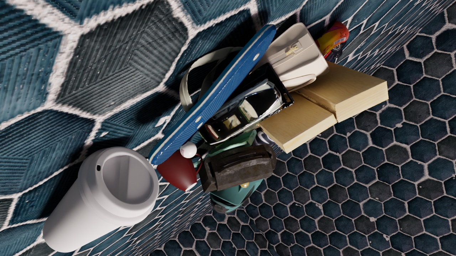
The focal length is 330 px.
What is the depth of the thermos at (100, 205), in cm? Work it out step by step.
Edge pixels: (42, 227), (157, 177)
Physical span across the view: about 21.4 cm
Apparent span = sqrt((157 - 42)^2 + (227 - 177)^2) = 125 px
Depth = focal length * physical span / apparent span = 330 * 21.4 / 125 = 56.5 cm
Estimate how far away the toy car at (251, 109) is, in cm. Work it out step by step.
Edge pixels: (200, 134), (282, 82)
Physical span across the view: about 17.9 cm
Apparent span = sqrt((282 - 200)^2 + (134 - 82)^2) = 97 px
Depth = focal length * physical span / apparent span = 330 * 17.9 / 97 = 60.9 cm
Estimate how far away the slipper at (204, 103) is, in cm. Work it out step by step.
Edge pixels: (275, 27), (152, 164)
Physical span across the view: about 30.2 cm
Apparent span = sqrt((275 - 152)^2 + (164 - 27)^2) = 184 px
Depth = focal length * physical span / apparent span = 330 * 30.2 / 184 = 54.2 cm
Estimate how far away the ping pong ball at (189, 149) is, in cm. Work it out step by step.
Edge pixels: (181, 155), (195, 145)
Physical span across the view: about 4.2 cm
Apparent span = sqrt((195 - 181)^2 + (155 - 145)^2) = 17 px
Depth = focal length * physical span / apparent span = 330 * 4.2 / 17 = 81.5 cm
